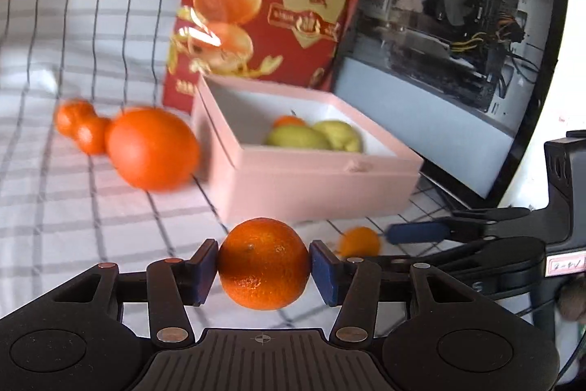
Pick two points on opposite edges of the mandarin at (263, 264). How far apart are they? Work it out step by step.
True size ~ 4.3 cm
Endpoints: (263, 217), (263, 310)
Apparent size = 310 - 217 = 93 px
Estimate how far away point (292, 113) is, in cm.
41.8
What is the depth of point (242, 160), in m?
0.21
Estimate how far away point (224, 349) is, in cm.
5.6
